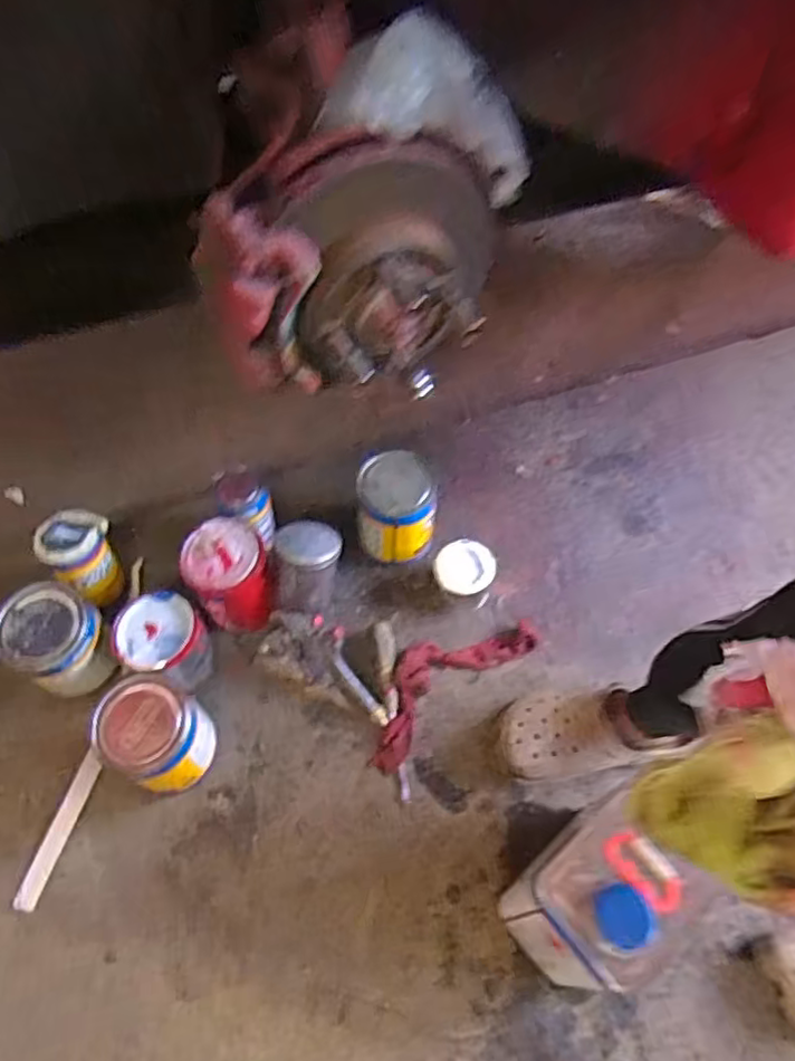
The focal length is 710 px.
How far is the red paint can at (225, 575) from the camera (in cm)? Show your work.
Opposite edges: (227, 517), (227, 631)
True span ≈ 14.5 cm
Apparent span = 631 - 517 = 114 px
Depth = focal length · true span / apparent span = 710 · 14.5 / 114 = 90.3 cm
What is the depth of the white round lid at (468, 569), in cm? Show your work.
Opposite edges: (431, 569), (497, 569)
True span ≈ 8.6 cm
Apparent span = 497 - 431 = 66 px
Depth = focal length · true span / apparent span = 710 · 8.6 / 66 = 92.5 cm
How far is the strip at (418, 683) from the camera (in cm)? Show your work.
Opposite edges: (373, 763), (528, 624)
True span ≈ 26.6 cm
Apparent span = √((528 - 373)² + (763 - 624)²) = 208 px
Depth = focal length · true span / apparent span = 710 · 26.6 / 208 = 90.8 cm
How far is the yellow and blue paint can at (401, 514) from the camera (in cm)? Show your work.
Opposite edges: (396, 449), (396, 564)
True span ≈ 15.7 cm
Apparent span = 564 - 449 = 115 px
Depth = focal length · true span / apparent span = 710 · 15.7 / 115 = 96.9 cm
